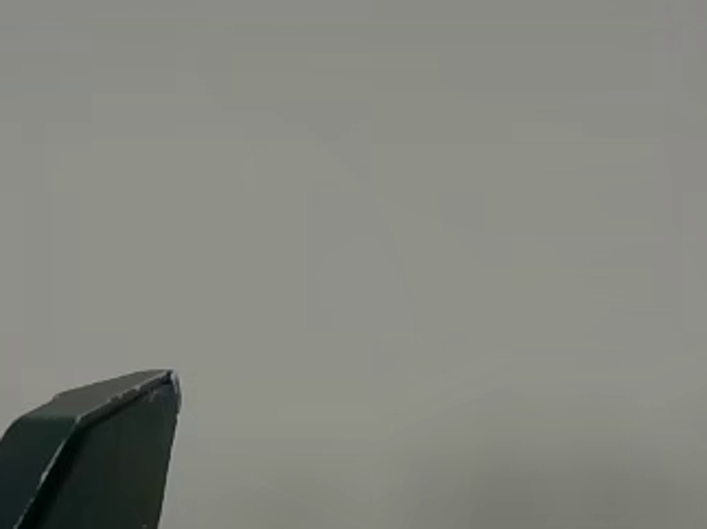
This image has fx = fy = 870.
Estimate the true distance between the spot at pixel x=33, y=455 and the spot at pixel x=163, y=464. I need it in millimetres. 29 millimetres
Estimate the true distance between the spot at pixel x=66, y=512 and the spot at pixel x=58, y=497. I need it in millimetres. 2 millimetres
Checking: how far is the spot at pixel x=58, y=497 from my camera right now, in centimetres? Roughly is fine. 7 centimetres
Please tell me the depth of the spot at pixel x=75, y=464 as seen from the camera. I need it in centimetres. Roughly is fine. 7 centimetres
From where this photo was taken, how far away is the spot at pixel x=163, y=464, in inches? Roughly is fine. 4 inches
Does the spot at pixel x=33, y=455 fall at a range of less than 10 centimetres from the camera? yes
